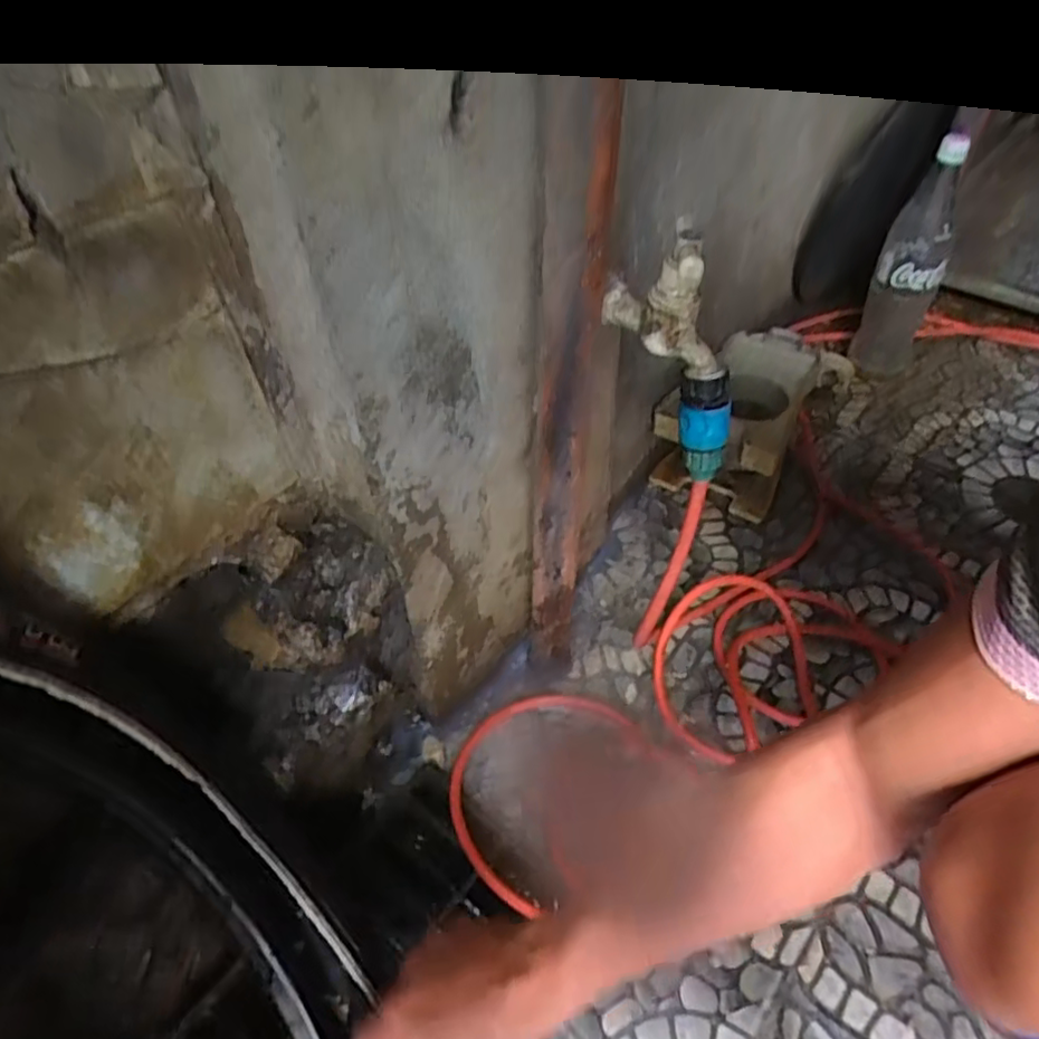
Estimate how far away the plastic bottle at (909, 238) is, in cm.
95.7
